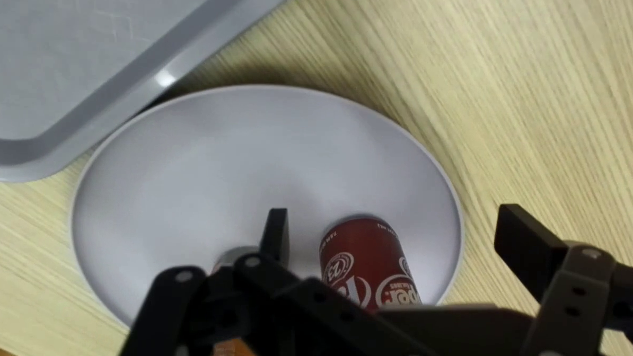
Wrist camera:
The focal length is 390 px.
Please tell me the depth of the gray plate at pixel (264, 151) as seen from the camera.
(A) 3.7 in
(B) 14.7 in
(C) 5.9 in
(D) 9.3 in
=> D
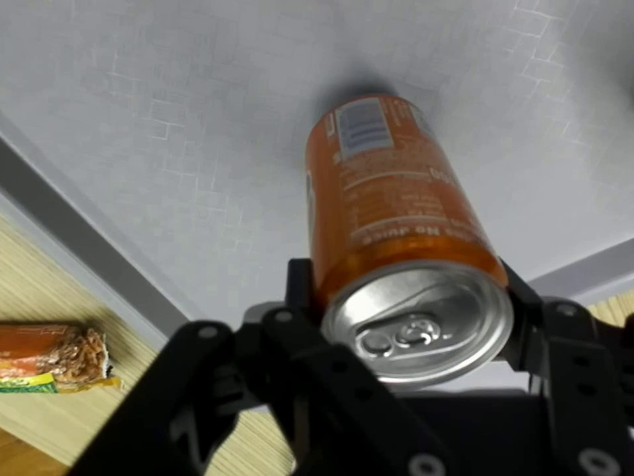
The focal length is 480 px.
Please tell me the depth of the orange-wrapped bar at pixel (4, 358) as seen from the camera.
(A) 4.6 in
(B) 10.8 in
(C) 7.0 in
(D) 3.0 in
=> B
